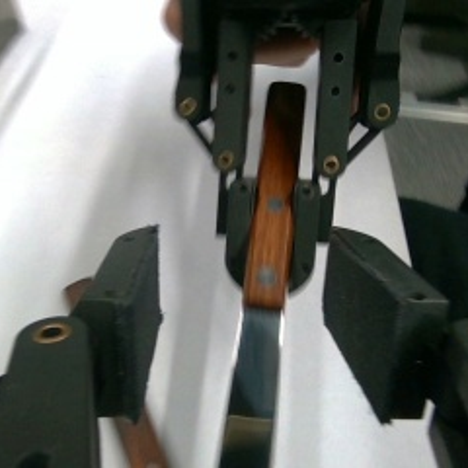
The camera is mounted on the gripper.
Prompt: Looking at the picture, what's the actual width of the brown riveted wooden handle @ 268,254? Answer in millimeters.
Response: About 12 millimetres

